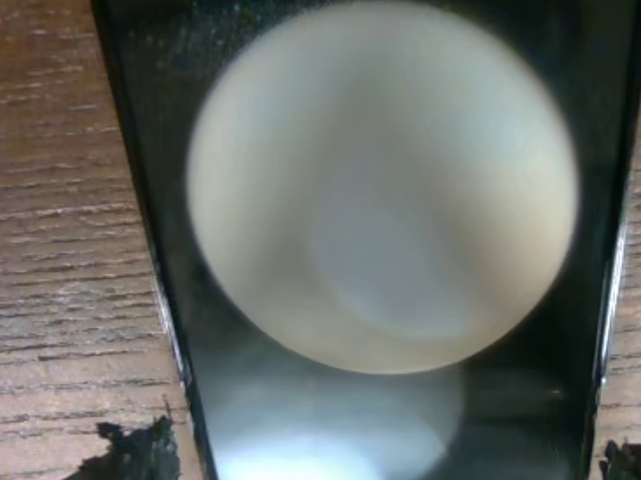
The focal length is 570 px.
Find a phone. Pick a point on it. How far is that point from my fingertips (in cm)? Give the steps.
Where the fingertips would meet: pixel (397, 471), depth ≈ 9.5 cm
Phone: pixel (439, 454), depth ≈ 10.7 cm
Ahead = object depth − fingertip depth = 10.7 − 9.5 = 1.2 cm
Right of the fingertips ≈ 0.8 cm
Down from the fingertips ≈ 0.1 cm
Total distance = √(ahead² + right² + down²) = √(1.2² + 0.8² + 0.1²) = 1.4 cm
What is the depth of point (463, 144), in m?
0.084
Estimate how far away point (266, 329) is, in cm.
9.8
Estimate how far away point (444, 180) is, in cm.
8.6
